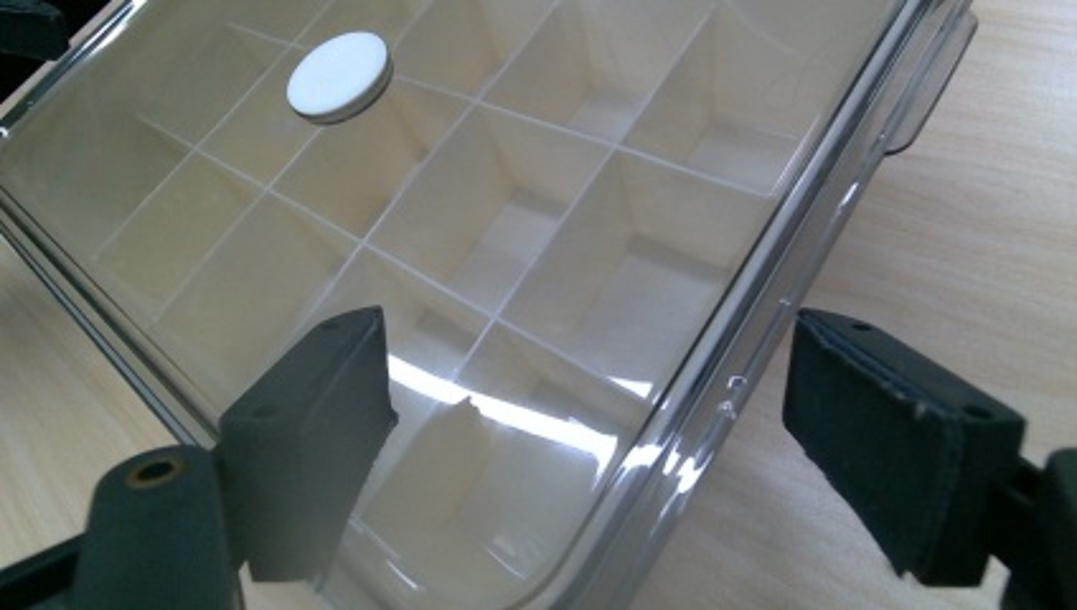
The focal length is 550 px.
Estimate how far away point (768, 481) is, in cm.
15.8
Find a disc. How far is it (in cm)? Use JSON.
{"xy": [339, 74], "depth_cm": 16.7}
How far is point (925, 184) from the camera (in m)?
0.184
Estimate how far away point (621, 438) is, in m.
0.175
